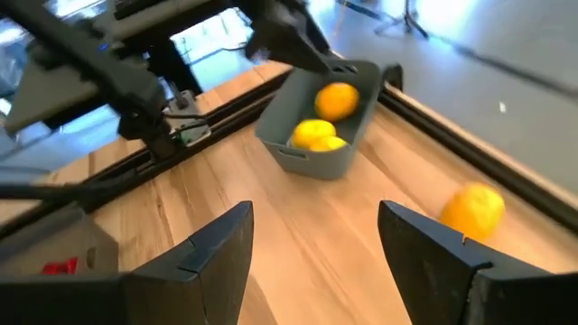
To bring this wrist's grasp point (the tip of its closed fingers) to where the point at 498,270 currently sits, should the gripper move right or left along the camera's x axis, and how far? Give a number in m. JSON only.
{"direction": "right", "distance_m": 0.031}

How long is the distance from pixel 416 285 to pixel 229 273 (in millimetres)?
51

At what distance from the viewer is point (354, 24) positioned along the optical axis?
2.533 metres

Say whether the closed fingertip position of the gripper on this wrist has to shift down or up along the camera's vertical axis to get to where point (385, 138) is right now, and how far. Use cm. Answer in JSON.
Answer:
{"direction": "up", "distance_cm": 5.8}

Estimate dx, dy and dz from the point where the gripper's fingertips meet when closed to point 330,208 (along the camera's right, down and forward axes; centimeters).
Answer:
(4.0, 4.3, 29.7)

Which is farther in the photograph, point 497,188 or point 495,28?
point 495,28

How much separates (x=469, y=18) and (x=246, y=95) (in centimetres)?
230.4

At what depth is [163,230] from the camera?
452 millimetres

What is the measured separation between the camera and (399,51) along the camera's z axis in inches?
83.69

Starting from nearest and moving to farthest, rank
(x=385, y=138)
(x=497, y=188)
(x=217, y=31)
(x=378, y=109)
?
1. (x=497, y=188)
2. (x=385, y=138)
3. (x=378, y=109)
4. (x=217, y=31)

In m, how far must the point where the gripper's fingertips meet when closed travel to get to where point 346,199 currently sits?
0.309

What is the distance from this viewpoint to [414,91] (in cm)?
181.2

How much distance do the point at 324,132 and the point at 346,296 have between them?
0.226 m

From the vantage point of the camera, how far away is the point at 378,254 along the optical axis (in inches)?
13.80

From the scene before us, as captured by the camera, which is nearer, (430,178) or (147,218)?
(430,178)

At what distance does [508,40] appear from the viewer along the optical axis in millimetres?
1898

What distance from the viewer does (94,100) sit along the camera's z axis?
710 mm

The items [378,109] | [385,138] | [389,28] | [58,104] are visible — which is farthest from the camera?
[389,28]

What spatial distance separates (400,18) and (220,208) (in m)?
2.528

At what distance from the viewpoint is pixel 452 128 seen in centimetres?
42.7

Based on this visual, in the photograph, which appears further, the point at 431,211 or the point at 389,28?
the point at 389,28

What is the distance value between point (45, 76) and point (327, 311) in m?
0.968

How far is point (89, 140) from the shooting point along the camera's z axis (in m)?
2.194

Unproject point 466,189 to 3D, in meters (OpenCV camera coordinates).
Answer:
(0.192, 0.028, 0.325)

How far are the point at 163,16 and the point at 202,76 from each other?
1989 millimetres

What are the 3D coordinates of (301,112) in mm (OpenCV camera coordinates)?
(12, -90, 513)

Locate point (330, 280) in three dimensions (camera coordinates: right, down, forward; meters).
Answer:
(0.042, 0.137, 0.345)
